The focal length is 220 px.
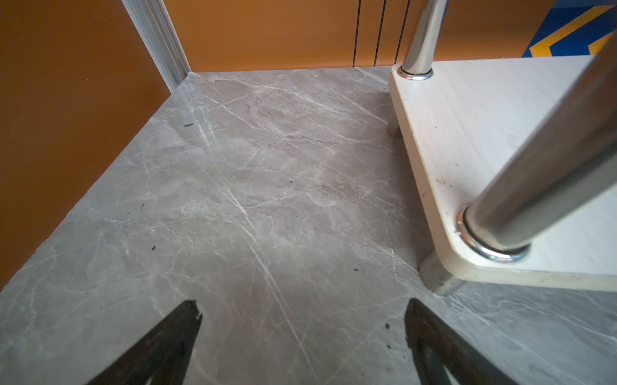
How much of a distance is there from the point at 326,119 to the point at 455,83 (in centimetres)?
13.8

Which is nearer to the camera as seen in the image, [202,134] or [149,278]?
[149,278]

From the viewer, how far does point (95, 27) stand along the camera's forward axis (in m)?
0.292

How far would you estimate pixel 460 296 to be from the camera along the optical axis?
147mm

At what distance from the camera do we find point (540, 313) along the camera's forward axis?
139mm

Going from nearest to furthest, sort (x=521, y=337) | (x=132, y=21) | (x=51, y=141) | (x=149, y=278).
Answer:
(x=521, y=337)
(x=149, y=278)
(x=51, y=141)
(x=132, y=21)

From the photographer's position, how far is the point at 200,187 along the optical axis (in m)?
0.228

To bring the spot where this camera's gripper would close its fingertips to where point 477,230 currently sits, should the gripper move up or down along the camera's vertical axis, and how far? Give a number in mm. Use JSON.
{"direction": "up", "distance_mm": 33}

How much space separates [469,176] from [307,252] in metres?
0.119

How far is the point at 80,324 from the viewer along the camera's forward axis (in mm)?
156

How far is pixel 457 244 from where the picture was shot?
10.2 cm

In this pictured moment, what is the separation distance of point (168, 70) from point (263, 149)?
30.2 centimetres

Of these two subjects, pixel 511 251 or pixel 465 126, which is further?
pixel 465 126

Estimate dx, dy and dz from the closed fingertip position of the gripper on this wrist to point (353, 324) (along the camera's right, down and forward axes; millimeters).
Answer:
(36, 33, 49)

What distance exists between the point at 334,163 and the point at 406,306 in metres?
0.137

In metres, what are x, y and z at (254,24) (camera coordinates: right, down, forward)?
(-0.078, -0.263, 0.370)

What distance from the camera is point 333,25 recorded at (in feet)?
1.181

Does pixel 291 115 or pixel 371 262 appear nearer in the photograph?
pixel 371 262

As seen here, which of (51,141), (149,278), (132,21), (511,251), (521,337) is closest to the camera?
(511,251)

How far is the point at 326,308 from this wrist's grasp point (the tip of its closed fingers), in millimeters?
65

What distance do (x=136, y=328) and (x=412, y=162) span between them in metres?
0.222

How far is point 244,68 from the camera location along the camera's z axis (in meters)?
0.425

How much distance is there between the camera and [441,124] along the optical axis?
6.17 inches

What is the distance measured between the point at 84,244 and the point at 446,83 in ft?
1.156

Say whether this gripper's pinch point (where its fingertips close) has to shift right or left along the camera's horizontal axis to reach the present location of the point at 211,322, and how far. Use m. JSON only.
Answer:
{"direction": "left", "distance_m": 0.061}

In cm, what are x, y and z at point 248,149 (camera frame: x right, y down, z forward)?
(-6.3, -4.3, 25.8)

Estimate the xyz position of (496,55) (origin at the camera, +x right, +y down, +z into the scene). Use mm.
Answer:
(333, -211, 365)
